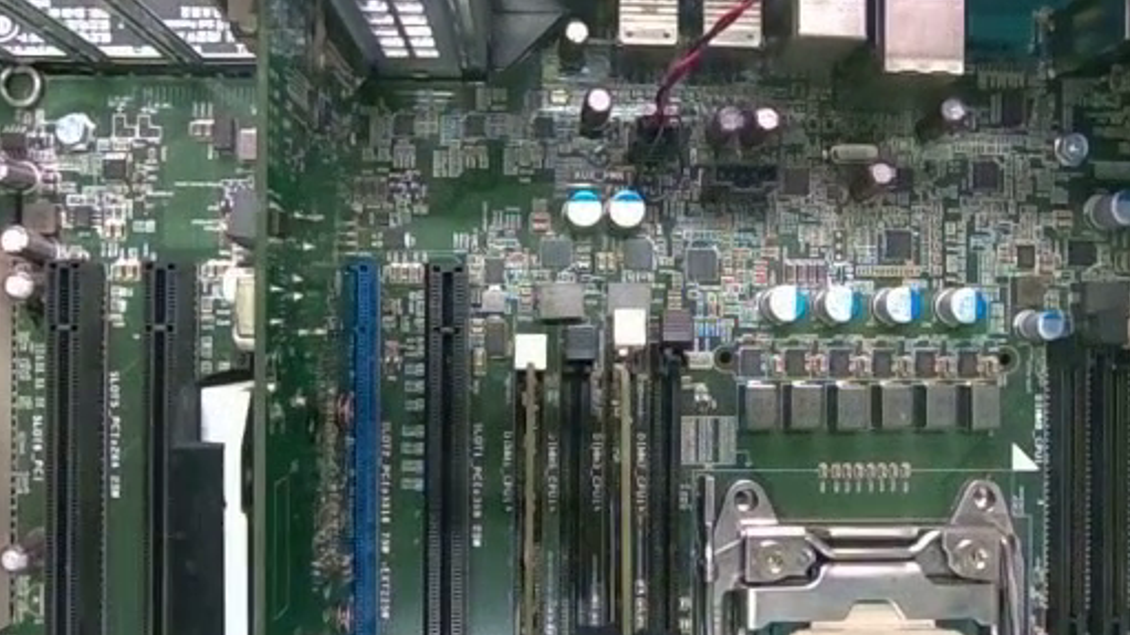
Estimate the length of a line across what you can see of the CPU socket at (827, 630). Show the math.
True size ~ 7.4 cm
Edge pixels: (701, 629), (1026, 632)
Size in pixels = sqrt((1026 - 701)**2 + (632 - 629)**2) = 325 px
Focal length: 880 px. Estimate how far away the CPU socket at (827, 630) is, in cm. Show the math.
Depth = focal length * true size / size in pixels = 880 * 7.4 / 325 = 20.0 cm
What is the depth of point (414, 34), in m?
0.171
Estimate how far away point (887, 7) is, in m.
0.174
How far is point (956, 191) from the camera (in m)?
0.204
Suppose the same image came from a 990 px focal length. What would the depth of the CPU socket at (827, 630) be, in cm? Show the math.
Depth = focal length * true size / size in pixels = 990 * 7.4 / 325 = 22.5 cm
